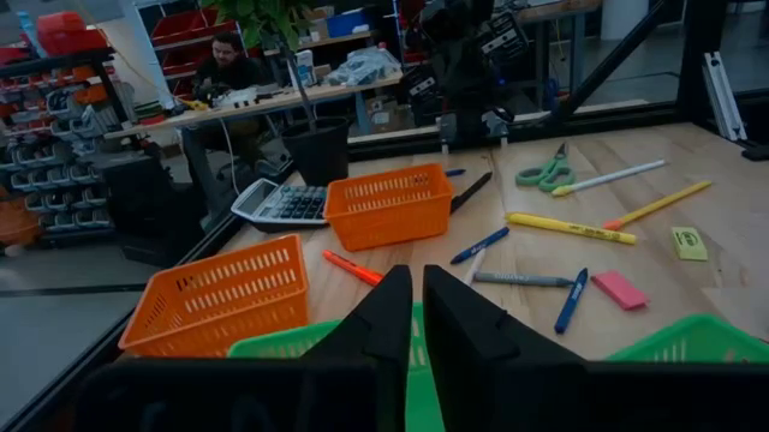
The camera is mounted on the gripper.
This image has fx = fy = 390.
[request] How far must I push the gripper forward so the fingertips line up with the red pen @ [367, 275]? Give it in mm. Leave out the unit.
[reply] 276
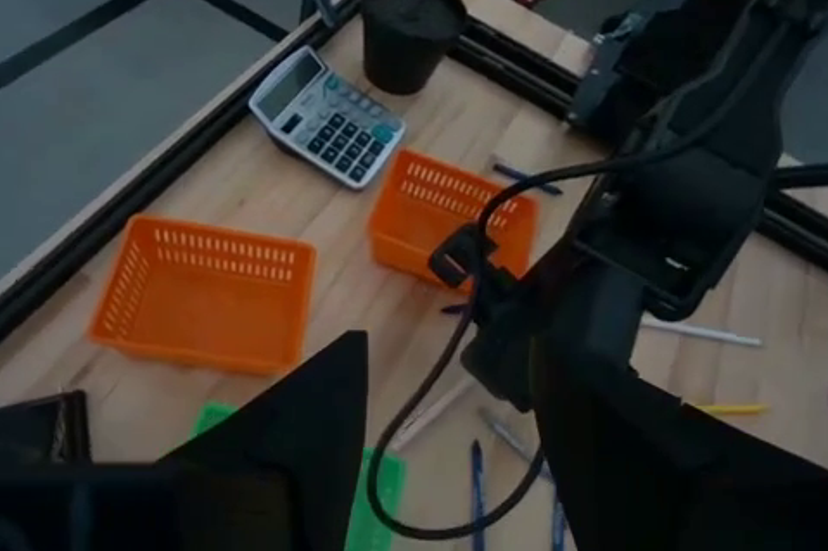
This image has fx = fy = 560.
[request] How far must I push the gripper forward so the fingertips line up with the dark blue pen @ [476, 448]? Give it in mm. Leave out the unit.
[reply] 303
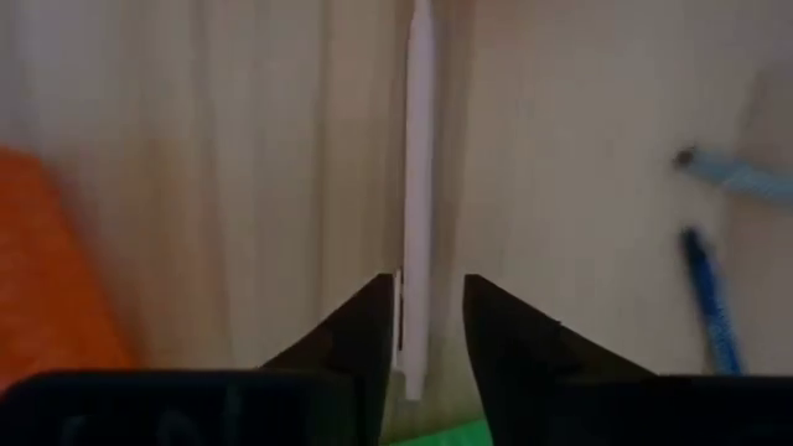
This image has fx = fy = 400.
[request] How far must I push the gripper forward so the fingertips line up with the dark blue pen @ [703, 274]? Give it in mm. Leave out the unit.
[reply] 44
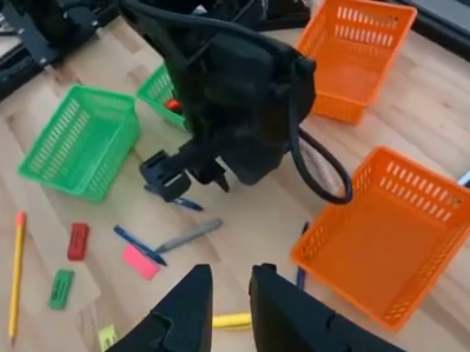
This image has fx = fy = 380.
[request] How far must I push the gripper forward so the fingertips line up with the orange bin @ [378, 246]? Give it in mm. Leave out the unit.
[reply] 268
